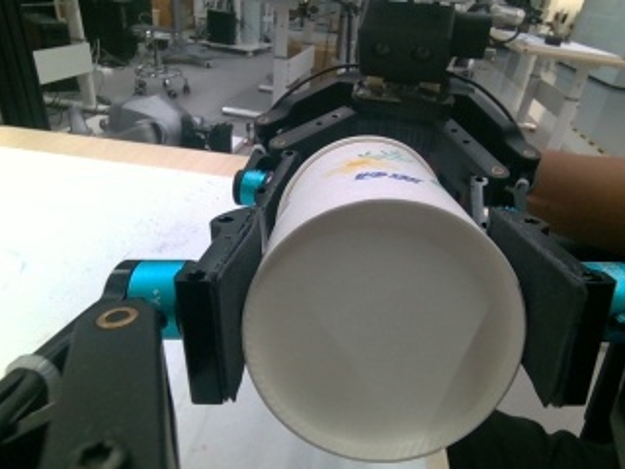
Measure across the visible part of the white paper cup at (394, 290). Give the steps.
Physical size ≈ 5.2 cm
Edge pixels: (265, 400), (473, 225)
Apparent size = sqrt((473 - 265)^2 + (400 - 225)^2) = 272 px
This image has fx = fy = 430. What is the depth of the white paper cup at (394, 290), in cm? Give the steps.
Distance from the camera = focal length * physical size / apparent size = 430 * 5.2 / 272 = 8.2 cm
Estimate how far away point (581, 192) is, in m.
0.319
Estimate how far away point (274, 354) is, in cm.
8.2
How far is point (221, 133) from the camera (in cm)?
190.1
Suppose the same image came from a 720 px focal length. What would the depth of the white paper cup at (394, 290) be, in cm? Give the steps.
Distance from the camera = focal length * physical size / apparent size = 720 * 5.2 / 272 = 13.8 cm
